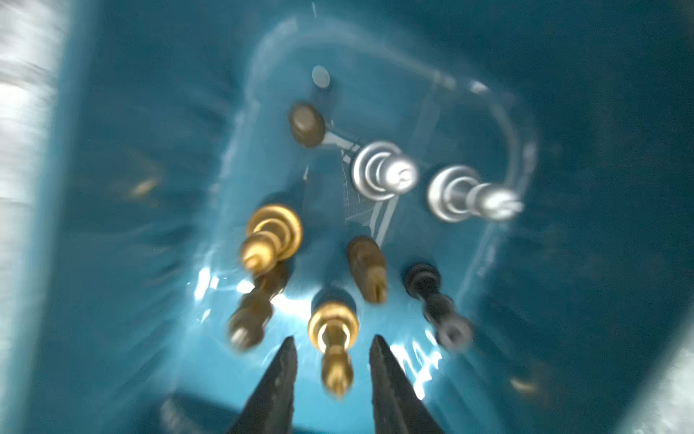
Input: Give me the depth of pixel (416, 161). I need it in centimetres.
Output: roughly 12 cm
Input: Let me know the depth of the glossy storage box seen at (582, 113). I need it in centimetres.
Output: roughly 9 cm
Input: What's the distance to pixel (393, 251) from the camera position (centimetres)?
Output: roughly 12 cm
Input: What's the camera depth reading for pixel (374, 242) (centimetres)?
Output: roughly 12 cm
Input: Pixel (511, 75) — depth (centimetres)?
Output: roughly 10 cm
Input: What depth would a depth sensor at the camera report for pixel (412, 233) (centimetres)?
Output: roughly 12 cm
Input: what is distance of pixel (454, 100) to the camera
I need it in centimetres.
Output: roughly 11 cm
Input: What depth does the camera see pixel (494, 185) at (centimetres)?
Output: roughly 9 cm
